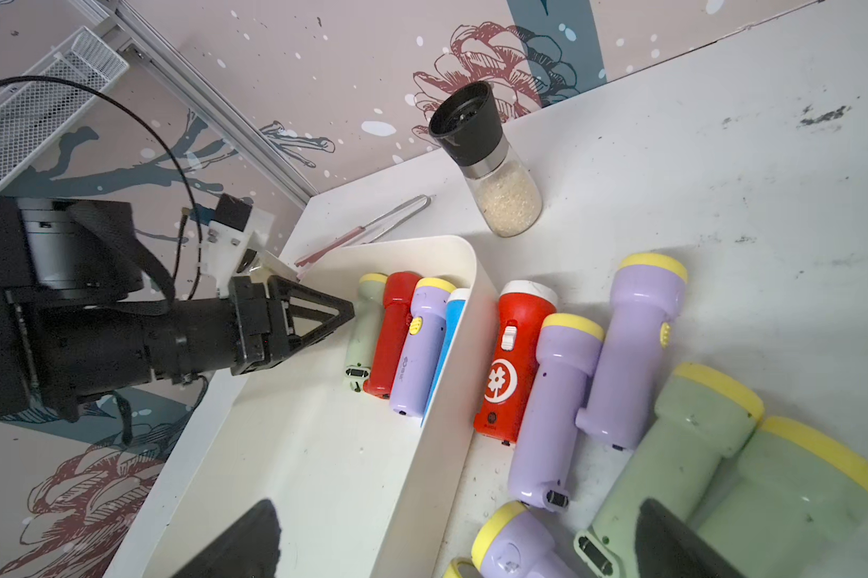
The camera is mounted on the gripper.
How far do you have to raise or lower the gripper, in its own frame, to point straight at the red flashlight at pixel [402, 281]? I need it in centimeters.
5.1 cm down.

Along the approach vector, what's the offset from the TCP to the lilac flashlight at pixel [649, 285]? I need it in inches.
~6.2 in.

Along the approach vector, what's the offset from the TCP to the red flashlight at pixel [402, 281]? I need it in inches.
~11.3 in.

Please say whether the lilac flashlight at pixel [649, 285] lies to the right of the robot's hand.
Yep.

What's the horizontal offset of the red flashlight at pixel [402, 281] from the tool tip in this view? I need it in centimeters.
6.1 cm left.

